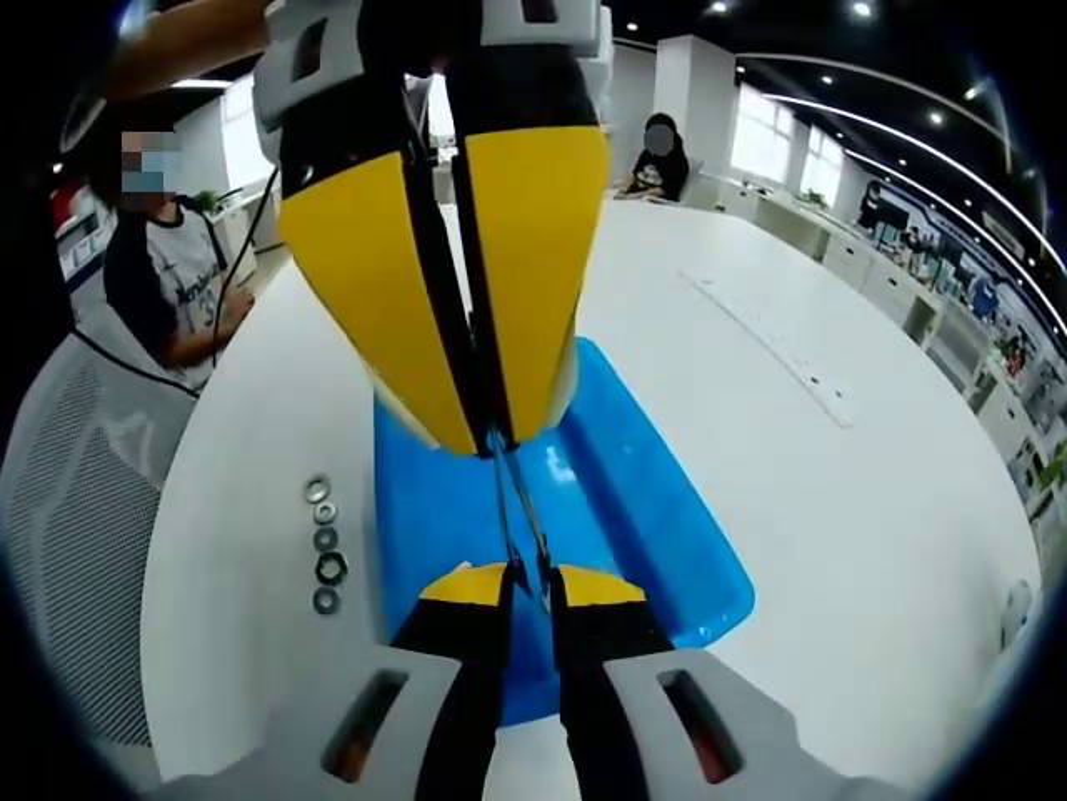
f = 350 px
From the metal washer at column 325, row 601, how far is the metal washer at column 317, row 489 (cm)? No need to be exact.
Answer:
About 7 cm.
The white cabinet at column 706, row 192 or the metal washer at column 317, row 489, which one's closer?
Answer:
The metal washer.
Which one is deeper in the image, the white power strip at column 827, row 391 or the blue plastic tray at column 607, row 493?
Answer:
The white power strip.
